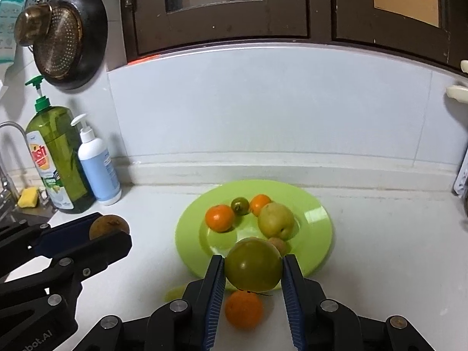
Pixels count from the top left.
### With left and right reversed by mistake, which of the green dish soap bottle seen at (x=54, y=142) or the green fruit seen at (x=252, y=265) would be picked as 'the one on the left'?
the green fruit

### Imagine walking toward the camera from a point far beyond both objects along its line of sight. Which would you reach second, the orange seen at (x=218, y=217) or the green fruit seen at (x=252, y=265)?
the green fruit

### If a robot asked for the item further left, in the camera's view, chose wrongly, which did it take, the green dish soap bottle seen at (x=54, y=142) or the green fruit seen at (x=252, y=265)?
the green fruit

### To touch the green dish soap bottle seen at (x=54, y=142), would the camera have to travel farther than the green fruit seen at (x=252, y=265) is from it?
yes

